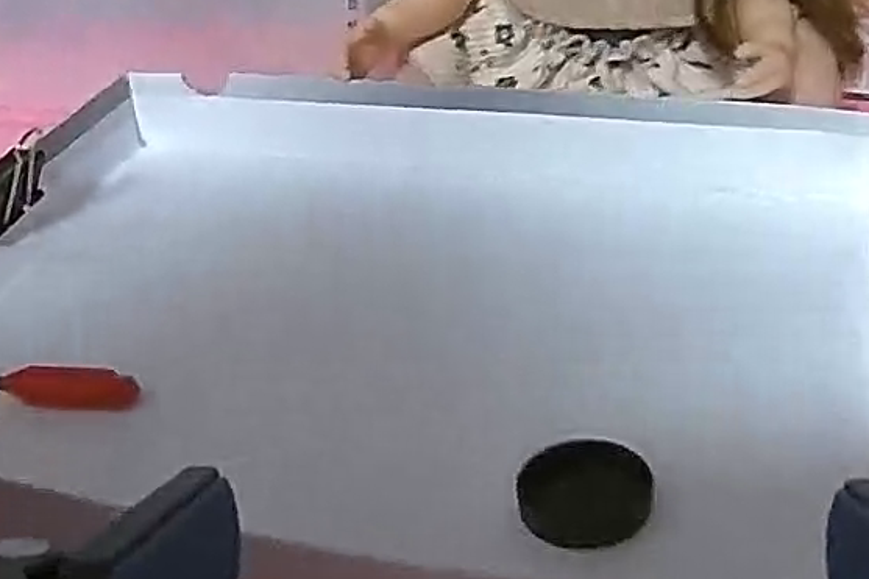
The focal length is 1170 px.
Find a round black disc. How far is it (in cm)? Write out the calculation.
Location: (578, 493)
Opposite edges: (517, 494), (652, 494)
Size in pixels = 652 - 517 = 135 px
True size ~ 3.3 cm
Distance = focal length * true size / size in pixels = 1170 * 3.3 / 135 = 28.6 cm
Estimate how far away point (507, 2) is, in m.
0.488
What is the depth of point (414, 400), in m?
0.319
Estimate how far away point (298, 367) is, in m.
0.332
